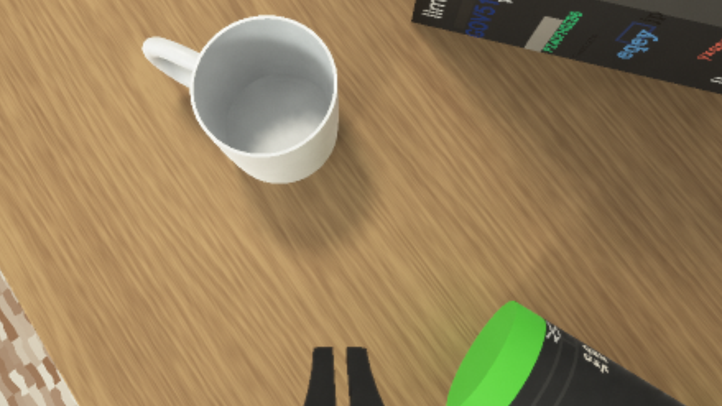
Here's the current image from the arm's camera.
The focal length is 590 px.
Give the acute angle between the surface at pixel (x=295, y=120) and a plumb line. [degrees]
90°.
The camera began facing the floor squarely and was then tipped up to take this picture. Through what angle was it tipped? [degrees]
10°.
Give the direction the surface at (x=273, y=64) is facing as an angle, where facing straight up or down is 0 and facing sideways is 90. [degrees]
87°.
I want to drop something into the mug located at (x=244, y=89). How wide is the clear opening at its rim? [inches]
3 in.
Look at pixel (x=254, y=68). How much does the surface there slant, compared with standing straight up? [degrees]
2°.
